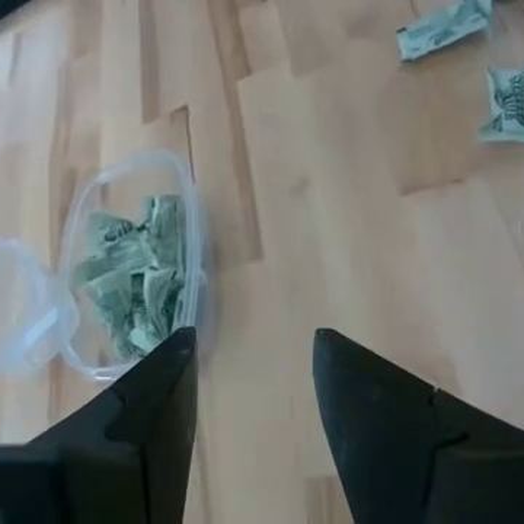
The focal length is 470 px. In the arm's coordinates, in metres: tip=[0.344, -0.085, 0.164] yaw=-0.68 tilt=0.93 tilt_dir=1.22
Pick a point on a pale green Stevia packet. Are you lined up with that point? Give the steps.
Pale green Stevia packet: at (511, 125)
Going straight down, the gripper lands at: (361, 444)
Offset right in the image ≈ 0.105 m
Offset up in the image ≈ 0.149 m
Image right, in the arm's axes = (cos(yaw), sin(yaw)) = (cos(-0.68), sin(-0.68)) = (0.778, -0.629)
Image up, in the arm's axes = (-sin(yaw), cos(yaw)) = (0.629, 0.778)
Move = offset right × image right + offset up × image up = 0.105 × (0.778, -0.629) + 0.149 × (0.629, 0.778) = (0.175, 0.050) m
Goal = tip + move = (0.344, -0.085) + (0.175, 0.050) = (0.519, -0.035) m
Distance to move = √(0.175² + 0.050²) = 0.182 m
Lined up (within 0.02 m)? 0.182 ≥ 0.02, so no
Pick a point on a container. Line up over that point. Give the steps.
Container: at (21, 320)
Going straight down, the gripper lands at: (361, 444)
Offset right in the image ≈ -0.250 m
Offset up in the image ≈ 0.110 m
Image right, in the arm's axes = (cos(yaw), sin(yaw)) = (cos(-0.68), sin(-0.68)) = (0.778, -0.629)
Image up, in the arm's axes = (-sin(yaw), cos(yaw)) = (0.629, 0.778)
Move = offset right × image right + offset up × image up = -0.250 × (0.778, -0.629) + 0.110 × (0.629, 0.778) = (-0.125, 0.243) m
Goal = tip + move = (0.344, -0.085) + (-0.125, 0.243) = (0.219, 0.158) m
Distance to move = √((-0.125)² + 0.243²) = 0.273 m
Lined up already (within 0.02 m)? 0.273 ≥ 0.02, so no
